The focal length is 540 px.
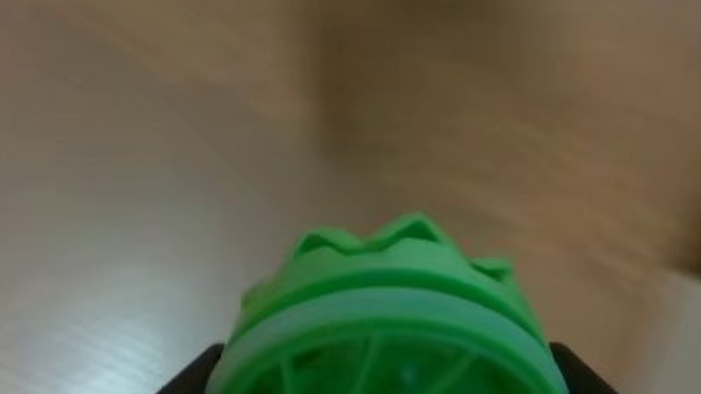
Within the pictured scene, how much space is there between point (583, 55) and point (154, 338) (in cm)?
26.7

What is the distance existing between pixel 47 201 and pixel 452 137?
7.69 inches

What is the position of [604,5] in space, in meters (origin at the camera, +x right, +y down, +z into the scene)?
(0.142, -0.107, 0.288)

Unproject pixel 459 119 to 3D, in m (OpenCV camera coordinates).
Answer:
(0.057, -0.041, 0.278)

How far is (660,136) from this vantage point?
0.984ft

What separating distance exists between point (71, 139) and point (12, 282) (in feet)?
0.227

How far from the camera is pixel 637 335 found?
12.03 inches

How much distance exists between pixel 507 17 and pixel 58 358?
277 millimetres

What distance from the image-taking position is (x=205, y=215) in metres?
0.259

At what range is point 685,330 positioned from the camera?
11.32 inches

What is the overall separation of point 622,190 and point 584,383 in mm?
255

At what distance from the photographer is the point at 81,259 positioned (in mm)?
251

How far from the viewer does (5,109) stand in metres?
0.242

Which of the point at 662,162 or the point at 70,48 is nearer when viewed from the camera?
the point at 70,48

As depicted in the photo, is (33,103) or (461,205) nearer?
(33,103)

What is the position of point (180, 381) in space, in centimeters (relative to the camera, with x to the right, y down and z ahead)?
(-2.4, 2.7, 7.9)

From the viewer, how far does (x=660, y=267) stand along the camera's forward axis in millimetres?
305

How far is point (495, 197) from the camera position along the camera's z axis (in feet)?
0.934

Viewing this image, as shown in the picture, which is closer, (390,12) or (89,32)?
(89,32)

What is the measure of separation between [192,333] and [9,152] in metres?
0.115

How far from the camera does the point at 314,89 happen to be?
264 millimetres
